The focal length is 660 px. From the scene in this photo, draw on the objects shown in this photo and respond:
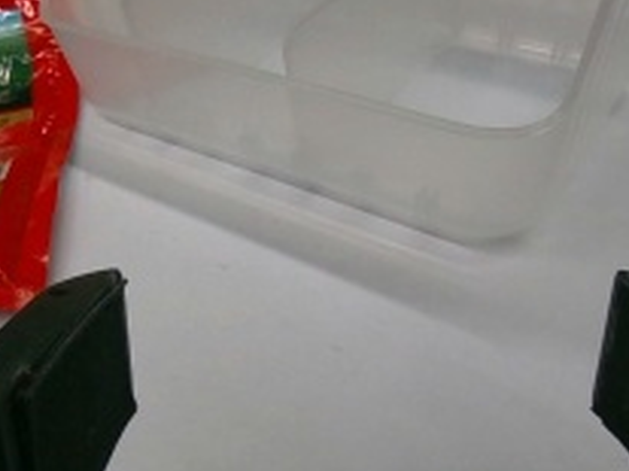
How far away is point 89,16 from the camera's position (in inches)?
11.99

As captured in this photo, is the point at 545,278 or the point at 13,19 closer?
the point at 545,278

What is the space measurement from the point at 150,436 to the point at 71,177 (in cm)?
13.6

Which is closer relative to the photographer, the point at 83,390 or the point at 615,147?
the point at 83,390

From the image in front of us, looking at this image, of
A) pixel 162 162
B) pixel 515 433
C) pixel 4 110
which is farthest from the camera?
pixel 4 110

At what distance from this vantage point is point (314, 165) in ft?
0.784

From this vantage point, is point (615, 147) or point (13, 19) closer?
point (615, 147)

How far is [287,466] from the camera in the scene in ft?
0.565

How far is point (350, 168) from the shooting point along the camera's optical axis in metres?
0.228

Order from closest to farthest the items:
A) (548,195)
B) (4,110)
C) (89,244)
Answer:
1. (548,195)
2. (89,244)
3. (4,110)

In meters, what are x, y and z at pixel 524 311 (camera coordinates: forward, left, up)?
(0.203, -0.064, -0.024)

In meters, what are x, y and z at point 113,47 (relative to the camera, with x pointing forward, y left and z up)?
(0.259, 0.077, 0.072)

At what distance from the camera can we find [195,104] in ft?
0.838

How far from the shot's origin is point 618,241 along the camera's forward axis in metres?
0.220

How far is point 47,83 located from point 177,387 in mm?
202

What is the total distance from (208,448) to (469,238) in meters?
0.108

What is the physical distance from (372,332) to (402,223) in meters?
0.049

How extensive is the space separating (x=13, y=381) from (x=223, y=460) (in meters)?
0.119

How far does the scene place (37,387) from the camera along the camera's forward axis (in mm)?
67

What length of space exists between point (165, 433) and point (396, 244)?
0.099 metres

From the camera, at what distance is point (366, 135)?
21.2 cm

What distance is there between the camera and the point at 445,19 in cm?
30.7

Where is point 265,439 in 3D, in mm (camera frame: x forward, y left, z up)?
(179, 13, -56)
